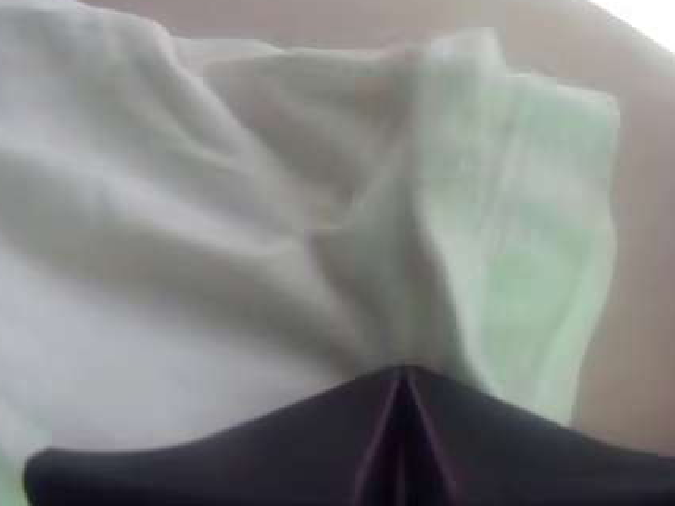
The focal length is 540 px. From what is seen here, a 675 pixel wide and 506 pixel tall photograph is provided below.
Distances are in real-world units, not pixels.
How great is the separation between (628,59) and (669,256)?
147 mm

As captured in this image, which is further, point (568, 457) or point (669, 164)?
point (669, 164)

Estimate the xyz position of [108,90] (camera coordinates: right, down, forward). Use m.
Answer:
(-0.069, -0.047, 0.146)

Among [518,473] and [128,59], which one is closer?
[518,473]

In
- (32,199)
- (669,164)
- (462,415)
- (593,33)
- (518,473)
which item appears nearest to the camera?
(518,473)

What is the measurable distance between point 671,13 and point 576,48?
143 mm

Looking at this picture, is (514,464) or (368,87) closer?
(514,464)

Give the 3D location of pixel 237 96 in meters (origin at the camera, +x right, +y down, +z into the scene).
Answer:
(-0.029, -0.044, 0.149)

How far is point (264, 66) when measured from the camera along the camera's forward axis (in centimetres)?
15.0

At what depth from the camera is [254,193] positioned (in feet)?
0.454

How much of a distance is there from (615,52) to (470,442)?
314mm

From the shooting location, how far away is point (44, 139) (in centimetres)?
13.9

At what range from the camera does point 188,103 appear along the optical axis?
0.470ft

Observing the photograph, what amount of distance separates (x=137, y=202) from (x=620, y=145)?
0.228 metres

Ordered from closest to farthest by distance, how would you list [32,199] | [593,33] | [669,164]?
[32,199]
[669,164]
[593,33]

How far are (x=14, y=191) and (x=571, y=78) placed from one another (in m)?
0.268

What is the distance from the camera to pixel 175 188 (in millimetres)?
138

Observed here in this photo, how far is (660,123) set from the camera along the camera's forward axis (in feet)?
0.853

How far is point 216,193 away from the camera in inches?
5.44

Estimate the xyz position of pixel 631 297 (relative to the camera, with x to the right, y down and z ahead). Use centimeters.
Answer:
(12.1, 1.9, 20.1)

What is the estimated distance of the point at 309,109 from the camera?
0.477ft

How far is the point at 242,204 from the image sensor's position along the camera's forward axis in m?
0.138

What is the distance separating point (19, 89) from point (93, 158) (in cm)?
4.4
